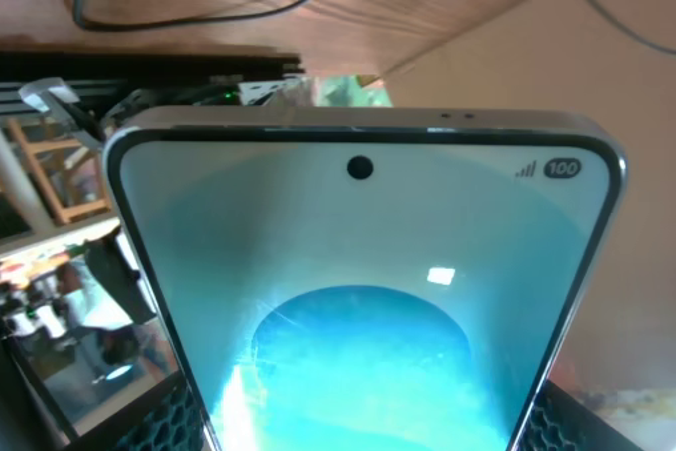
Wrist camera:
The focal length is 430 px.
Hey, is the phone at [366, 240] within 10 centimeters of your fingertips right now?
yes
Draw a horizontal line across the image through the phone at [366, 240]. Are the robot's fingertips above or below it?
below
